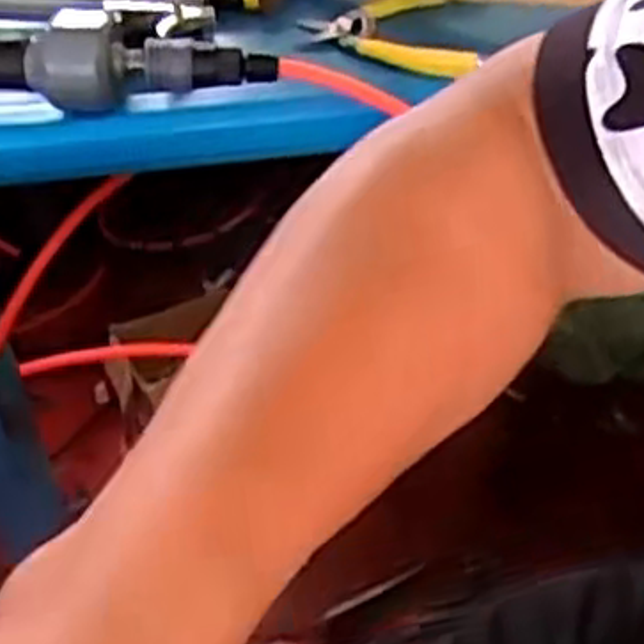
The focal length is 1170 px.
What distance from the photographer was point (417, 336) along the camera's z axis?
0.291 meters

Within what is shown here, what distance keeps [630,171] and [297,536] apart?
122 millimetres

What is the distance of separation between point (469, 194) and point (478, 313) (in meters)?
0.031

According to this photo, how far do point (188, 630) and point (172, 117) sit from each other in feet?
1.580

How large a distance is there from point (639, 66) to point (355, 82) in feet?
1.236

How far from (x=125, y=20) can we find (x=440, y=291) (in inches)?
18.25

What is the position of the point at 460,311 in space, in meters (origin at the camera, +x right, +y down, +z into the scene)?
(0.035, -0.003, 0.299)

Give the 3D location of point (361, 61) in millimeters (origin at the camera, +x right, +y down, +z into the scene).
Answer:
(23, -156, 689)

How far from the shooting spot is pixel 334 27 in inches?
28.70

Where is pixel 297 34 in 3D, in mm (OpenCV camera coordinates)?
(-15, -179, 720)

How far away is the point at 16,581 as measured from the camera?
237 millimetres

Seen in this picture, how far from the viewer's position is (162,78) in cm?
66.2

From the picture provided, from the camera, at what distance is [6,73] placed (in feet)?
2.159

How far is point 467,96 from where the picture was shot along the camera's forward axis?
1.070ft

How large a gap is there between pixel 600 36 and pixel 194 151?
40.7cm

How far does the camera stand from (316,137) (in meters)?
0.683

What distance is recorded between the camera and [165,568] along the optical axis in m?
0.236

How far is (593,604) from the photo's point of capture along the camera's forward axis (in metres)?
0.465
